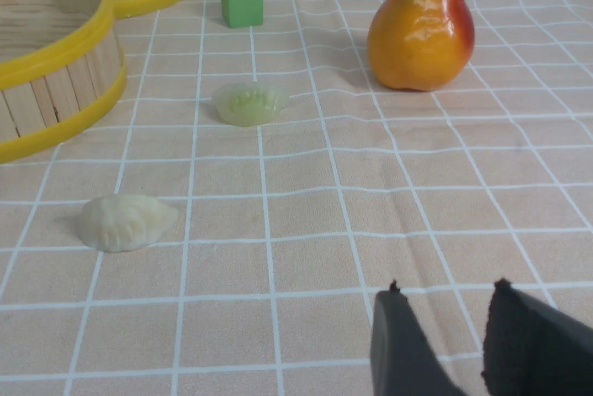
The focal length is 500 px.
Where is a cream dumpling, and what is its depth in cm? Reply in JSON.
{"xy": [125, 222], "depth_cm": 28.3}
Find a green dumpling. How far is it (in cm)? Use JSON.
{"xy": [248, 103], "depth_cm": 37.5}
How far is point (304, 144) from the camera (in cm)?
35.9
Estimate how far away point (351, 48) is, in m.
0.464
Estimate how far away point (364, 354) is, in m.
0.239
